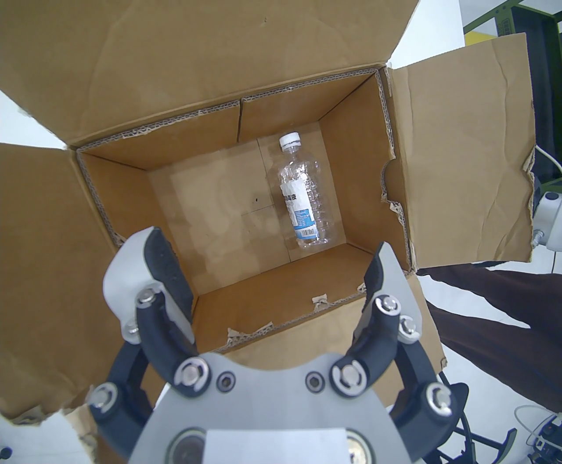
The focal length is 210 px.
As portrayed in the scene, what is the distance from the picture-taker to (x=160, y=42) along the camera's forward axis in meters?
0.125

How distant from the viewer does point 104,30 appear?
0.351ft

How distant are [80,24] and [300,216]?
0.278 m

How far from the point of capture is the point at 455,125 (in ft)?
0.650

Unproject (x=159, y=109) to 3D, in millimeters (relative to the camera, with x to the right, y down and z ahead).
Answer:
(-94, -102, 168)

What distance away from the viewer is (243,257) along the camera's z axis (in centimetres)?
37.0

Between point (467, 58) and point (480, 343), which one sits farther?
point (480, 343)

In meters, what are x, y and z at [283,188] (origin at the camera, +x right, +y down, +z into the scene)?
(0.015, -0.068, 0.321)

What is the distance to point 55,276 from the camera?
125 mm

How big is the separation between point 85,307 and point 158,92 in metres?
0.167

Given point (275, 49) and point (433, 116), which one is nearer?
point (275, 49)

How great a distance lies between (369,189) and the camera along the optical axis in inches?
11.08

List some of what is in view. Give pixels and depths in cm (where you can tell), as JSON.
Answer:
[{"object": "clear water bottle", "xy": [303, 198]}, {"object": "open cardboard box", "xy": [176, 67], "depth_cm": 14.2}]

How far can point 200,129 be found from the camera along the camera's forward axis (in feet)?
0.726

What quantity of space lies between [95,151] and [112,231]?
0.074 metres

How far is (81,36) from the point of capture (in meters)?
0.104

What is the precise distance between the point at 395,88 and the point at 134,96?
0.240 meters

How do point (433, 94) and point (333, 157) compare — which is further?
point (333, 157)
